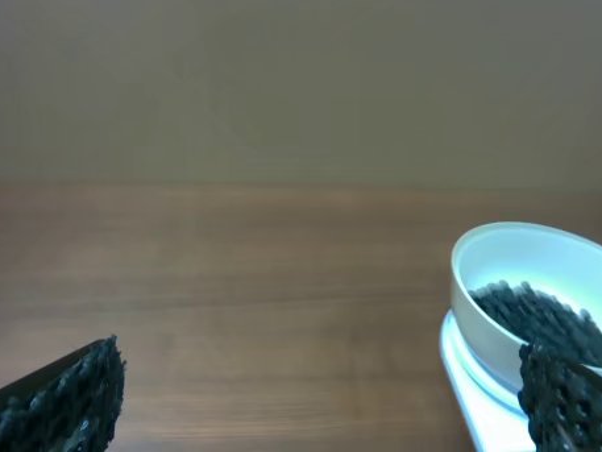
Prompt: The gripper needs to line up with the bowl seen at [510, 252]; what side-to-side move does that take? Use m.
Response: 0.169 right

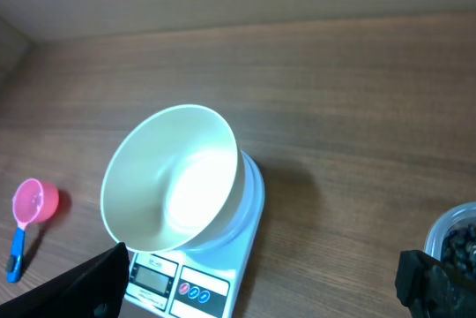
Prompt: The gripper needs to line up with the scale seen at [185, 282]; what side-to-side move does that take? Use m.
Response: 0.096 left

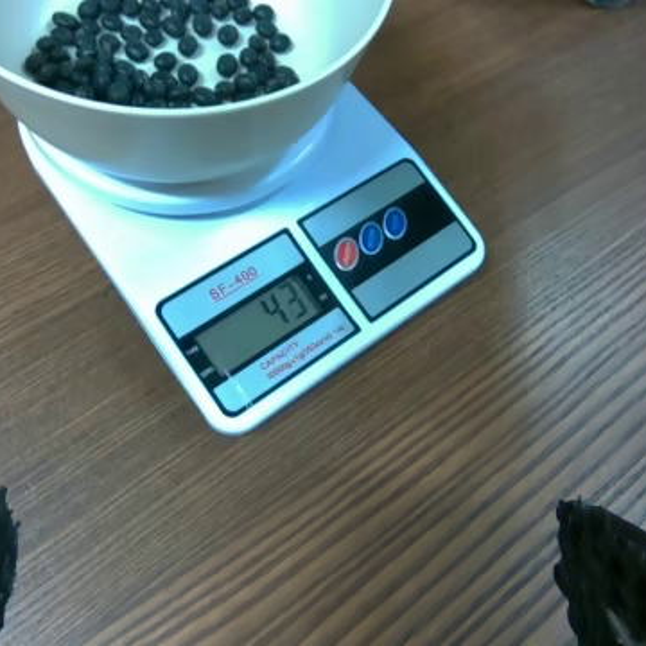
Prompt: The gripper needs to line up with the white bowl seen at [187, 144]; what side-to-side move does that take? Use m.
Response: 0.036 left

